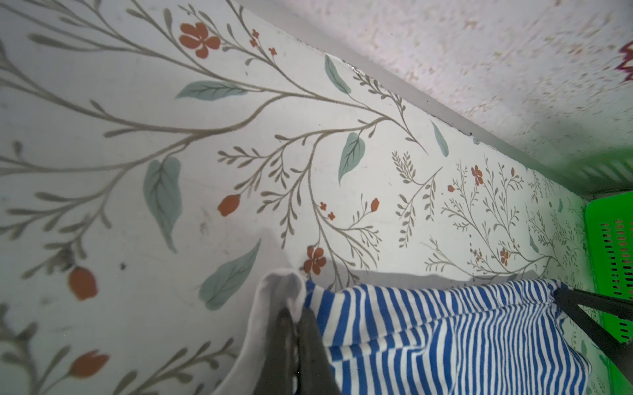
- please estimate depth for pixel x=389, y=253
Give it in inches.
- roughly 5.0 inches
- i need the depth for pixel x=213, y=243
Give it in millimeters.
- roughly 87 millimeters
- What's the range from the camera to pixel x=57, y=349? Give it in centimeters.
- roughly 6.5 centimeters
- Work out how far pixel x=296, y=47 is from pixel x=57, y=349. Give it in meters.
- roughly 0.149 meters
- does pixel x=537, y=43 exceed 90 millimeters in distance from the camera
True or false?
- true
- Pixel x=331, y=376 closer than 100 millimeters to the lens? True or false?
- true
